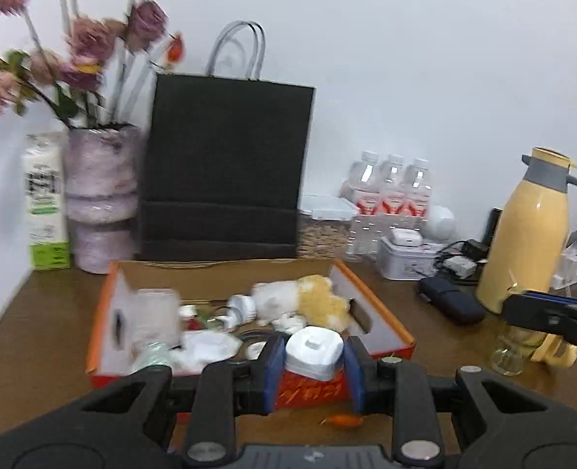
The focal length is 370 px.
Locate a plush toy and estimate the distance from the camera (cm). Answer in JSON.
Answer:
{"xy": [313, 302], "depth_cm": 47.4}

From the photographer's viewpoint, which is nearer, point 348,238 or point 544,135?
point 348,238

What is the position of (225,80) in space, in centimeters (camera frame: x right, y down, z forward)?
(-9.7, -23.2, 51.0)

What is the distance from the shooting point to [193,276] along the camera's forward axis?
1.632ft

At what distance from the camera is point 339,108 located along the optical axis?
664 millimetres

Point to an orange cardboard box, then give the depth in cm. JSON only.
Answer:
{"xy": [370, 302], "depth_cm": 45.5}

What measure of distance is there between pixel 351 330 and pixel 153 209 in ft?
1.144

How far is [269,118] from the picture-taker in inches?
21.13

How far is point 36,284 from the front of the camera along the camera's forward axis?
492 mm

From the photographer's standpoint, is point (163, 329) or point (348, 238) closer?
point (163, 329)

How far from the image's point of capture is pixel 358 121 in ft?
2.233

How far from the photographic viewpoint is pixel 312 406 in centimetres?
35.1

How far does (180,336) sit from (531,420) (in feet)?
1.304

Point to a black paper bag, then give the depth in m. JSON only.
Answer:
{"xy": [225, 172], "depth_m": 0.554}

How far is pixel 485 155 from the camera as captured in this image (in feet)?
2.542

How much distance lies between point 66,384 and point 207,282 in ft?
0.804

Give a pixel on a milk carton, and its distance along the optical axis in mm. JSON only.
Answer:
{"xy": [45, 202], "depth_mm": 505}

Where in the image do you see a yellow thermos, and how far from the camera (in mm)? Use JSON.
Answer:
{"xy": [533, 236], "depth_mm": 516}

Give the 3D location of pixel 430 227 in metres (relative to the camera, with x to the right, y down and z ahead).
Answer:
(0.304, -0.018, 0.742)

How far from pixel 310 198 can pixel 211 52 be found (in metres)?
0.329

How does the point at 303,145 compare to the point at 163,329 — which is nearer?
the point at 163,329

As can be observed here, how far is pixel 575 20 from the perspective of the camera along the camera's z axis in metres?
0.683

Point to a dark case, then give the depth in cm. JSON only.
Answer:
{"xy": [453, 302], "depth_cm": 55.5}
